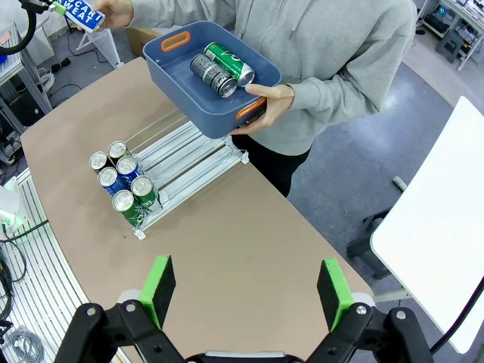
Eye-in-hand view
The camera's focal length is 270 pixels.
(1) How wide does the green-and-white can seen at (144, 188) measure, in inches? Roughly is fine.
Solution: 2 in
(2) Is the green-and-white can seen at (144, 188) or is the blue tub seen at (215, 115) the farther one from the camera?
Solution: The green-and-white can
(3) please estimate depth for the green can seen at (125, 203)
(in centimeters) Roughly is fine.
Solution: 57 cm
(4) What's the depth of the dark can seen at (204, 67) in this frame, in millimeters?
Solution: 551 mm
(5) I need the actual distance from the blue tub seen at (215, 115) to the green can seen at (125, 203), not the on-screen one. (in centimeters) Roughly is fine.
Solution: 29 cm
